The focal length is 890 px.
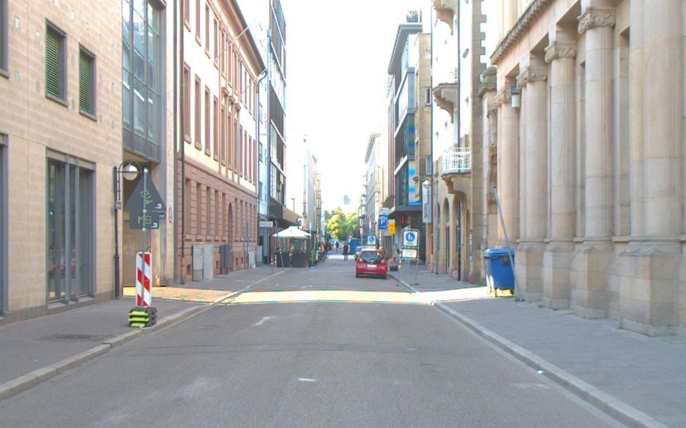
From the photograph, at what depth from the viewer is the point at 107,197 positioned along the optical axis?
23.7 m

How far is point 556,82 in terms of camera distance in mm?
21190

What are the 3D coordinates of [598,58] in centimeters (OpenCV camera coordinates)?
(514, -298, 1802)

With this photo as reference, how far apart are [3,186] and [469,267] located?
23.7 meters

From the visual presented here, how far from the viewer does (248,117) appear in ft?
196

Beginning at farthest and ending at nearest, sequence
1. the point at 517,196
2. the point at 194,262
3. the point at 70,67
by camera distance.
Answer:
the point at 194,262 > the point at 517,196 > the point at 70,67

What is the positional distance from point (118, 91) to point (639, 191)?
15327 millimetres

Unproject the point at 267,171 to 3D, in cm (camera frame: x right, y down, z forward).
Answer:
(-617, -329, 7292)

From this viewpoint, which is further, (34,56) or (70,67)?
(70,67)

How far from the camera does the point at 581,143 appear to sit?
20.8m

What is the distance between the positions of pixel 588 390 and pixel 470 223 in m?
27.9

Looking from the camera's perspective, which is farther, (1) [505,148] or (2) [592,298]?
(1) [505,148]

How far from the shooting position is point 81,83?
70.9 feet

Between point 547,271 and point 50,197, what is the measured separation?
1153cm

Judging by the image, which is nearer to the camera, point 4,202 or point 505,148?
point 4,202

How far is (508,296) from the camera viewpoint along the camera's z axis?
25558 millimetres

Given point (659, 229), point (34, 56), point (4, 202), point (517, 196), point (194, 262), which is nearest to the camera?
point (659, 229)

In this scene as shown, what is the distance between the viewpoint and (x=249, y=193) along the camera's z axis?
5820cm

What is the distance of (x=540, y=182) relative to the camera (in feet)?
78.6

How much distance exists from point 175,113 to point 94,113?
10.9 metres

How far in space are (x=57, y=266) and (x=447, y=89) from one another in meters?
22.3

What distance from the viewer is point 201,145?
3900 cm

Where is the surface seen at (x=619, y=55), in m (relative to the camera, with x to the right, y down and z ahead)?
(5.52, -3.03, 17.93)
